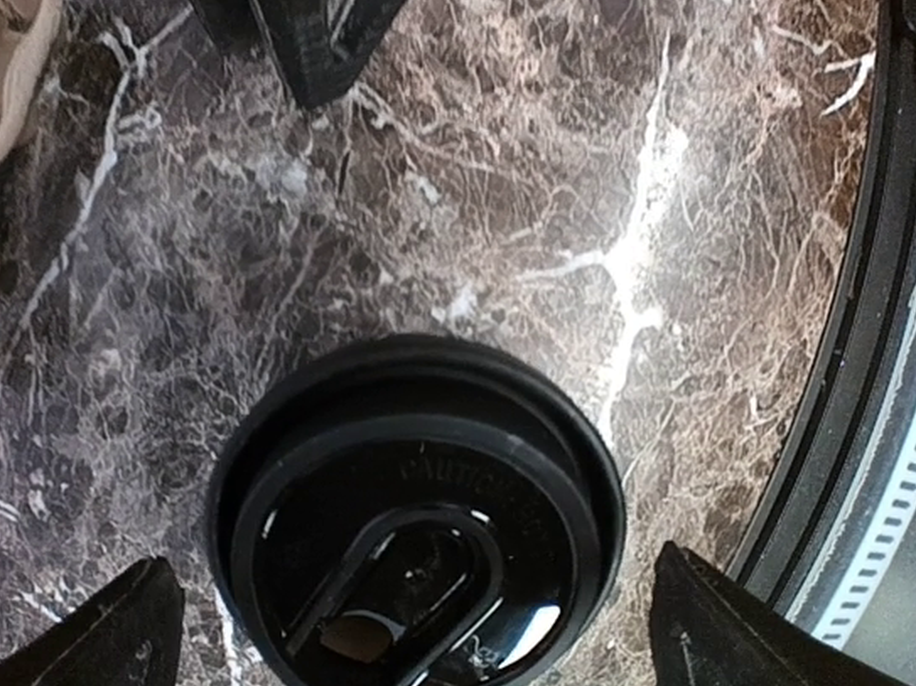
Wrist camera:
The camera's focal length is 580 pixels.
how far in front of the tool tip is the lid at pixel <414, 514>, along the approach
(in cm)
1.2 cm along the approach axis.
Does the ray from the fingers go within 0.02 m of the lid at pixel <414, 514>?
Yes.
